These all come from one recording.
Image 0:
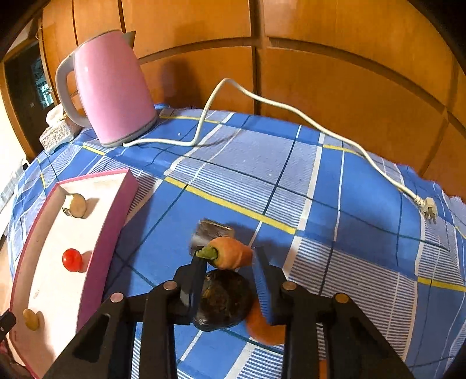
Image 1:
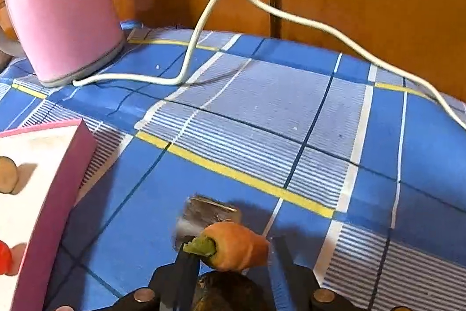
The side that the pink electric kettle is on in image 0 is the left.
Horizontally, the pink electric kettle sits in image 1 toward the left.
